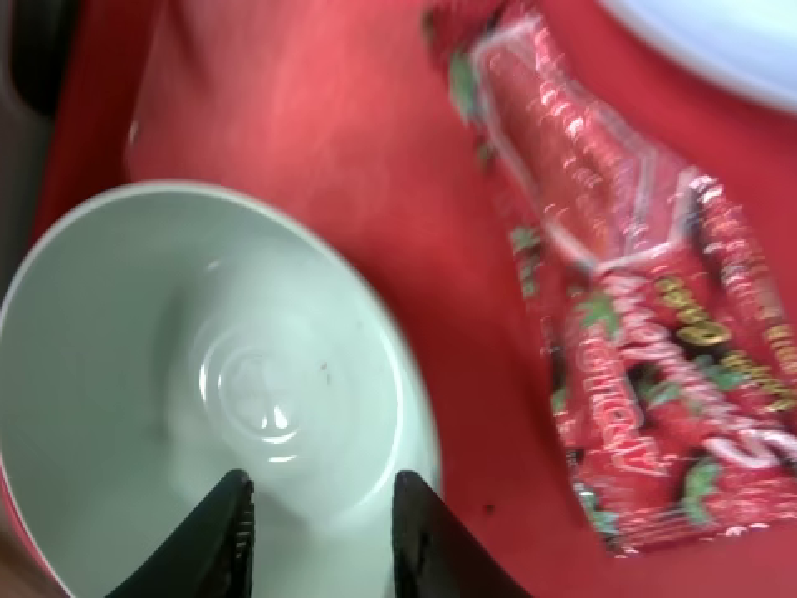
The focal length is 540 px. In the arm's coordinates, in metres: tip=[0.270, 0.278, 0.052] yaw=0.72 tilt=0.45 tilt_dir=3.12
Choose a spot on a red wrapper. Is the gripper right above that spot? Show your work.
Red wrapper: pixel (709, 446)
Spot straight below the gripper: (388, 404)
Offset right in the picture ≈ 0.073 m
Offset up in the picture ≈ 0.000 m
Picture right, in the arm's axes = (cos(yaw), sin(yaw)) = (cos(0.72), sin(0.72)) = (0.752, 0.659)
Picture up, in the arm's axes = (-sin(yaw), cos(yaw)) = (-0.659, 0.752)
Move = offset right · picture right + offset up · picture up = 0.073 · (0.752, 0.659) + 0.000 · (-0.659, 0.752) = (0.055, 0.048) m
Target = tip + move = (0.270, 0.278) + (0.055, 0.048) = (0.325, 0.326) m
Length of the move = √(0.055² + 0.048²) = 0.073 m
Lined up (within 0.02 m)? 0.073 ≥ 0.02, so no
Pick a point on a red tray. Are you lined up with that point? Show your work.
Red tray: pixel (291, 110)
Spot straight below the gripper: (388, 404)
Offset right in the picture ≈ -0.029 m
Offset up in the picture ≈ 0.078 m
Picture right, in the arm's axes = (cos(yaw), sin(yaw)) = (cos(0.72), sin(0.72)) = (0.752, 0.659)
Picture up, in the arm's axes = (-sin(yaw), cos(yaw)) = (-0.659, 0.752)
Move = offset right · picture right + offset up · picture up = -0.029 · (0.752, 0.659) + 0.078 · (-0.659, 0.752) = (-0.073, 0.040) m
Target = tip + move = (0.270, 0.278) + (-0.073, 0.040) = (0.197, 0.318) m
Length of the move = √((-0.073)² + 0.040²) = 0.083 m
Lined up (within 0.02 m)? 0.083 ≥ 0.02, so no
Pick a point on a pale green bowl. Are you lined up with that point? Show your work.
Pale green bowl: pixel (200, 351)
Spot straight below the gripper: (388, 404)
Offset right in the picture ≈ -0.059 m
Offset up in the picture ≈ 0.009 m
Picture right, in the arm's axes = (cos(yaw), sin(yaw)) = (cos(0.72), sin(0.72)) = (0.752, 0.659)
Picture up, in the arm's axes = (-sin(yaw), cos(yaw)) = (-0.659, 0.752)
Move = offset right · picture right + offset up · picture up = -0.059 · (0.752, 0.659) + 0.009 · (-0.659, 0.752) = (-0.050, -0.032) m
Target = tip + move = (0.270, 0.278) + (-0.050, -0.032) = (0.220, 0.246) m
Length of the move = √((-0.050)² + (-0.032)²) = 0.059 m
Lined up (within 0.02 m)? 0.059 ≥ 0.02, so no
